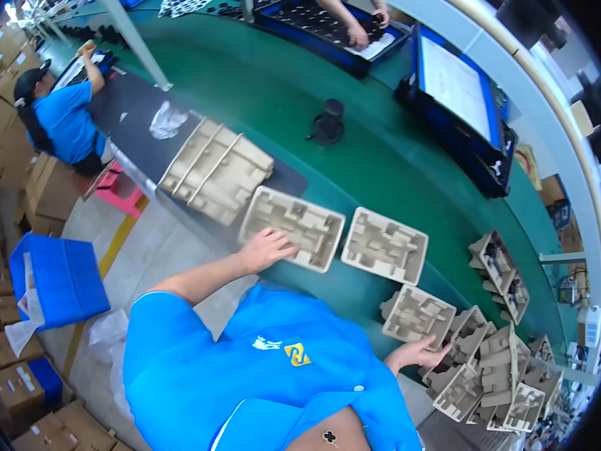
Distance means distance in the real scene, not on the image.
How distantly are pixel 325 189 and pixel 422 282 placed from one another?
18.77 inches

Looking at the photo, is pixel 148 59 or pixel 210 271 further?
pixel 148 59

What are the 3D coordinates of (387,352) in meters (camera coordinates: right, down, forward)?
(0.325, 0.457, 0.708)

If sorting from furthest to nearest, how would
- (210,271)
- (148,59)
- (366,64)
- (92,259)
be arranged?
(92,259) > (366,64) > (148,59) > (210,271)

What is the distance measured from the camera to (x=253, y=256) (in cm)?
48.8

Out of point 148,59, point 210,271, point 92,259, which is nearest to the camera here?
point 210,271

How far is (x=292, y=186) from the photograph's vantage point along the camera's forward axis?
677 millimetres

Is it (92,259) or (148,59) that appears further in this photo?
(92,259)

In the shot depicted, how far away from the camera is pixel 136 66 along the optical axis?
73.8 cm

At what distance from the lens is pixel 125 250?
1307 millimetres

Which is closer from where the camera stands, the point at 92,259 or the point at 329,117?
the point at 329,117

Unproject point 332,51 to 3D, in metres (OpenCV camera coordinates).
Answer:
(0.150, -0.718, 0.746)

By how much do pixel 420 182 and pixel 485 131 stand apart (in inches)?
17.36

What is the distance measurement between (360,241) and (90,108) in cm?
132.5

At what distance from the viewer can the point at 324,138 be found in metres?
0.652

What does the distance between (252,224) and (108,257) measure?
148.4cm

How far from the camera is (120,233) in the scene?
1302 millimetres

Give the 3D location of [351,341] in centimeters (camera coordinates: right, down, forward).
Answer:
(7.1, 15.4, 27.6)

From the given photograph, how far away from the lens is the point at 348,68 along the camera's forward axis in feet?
2.441

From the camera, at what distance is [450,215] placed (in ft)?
2.414

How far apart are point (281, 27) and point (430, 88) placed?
0.693m

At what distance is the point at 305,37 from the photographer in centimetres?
74.9

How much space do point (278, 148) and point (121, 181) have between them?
59.21 inches
